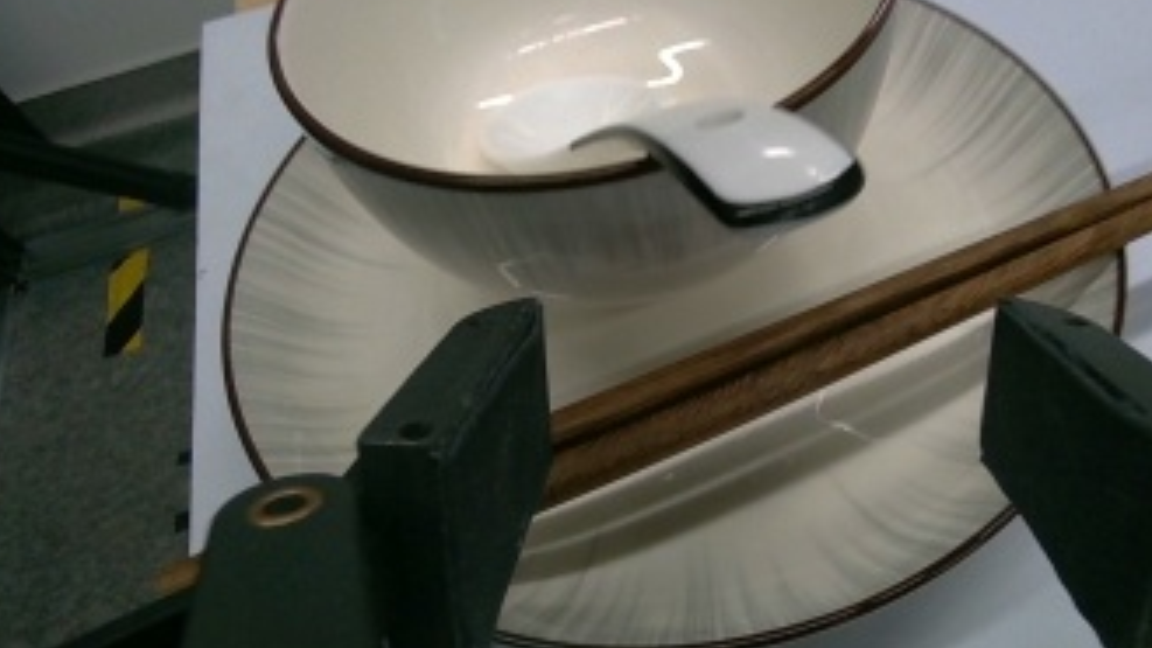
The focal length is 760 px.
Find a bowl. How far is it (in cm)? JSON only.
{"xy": [635, 1], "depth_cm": 18.4}
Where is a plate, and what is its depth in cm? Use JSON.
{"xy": [800, 520], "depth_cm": 14.1}
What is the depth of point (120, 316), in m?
1.036
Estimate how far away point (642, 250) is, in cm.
12.3
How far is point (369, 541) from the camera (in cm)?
6.5
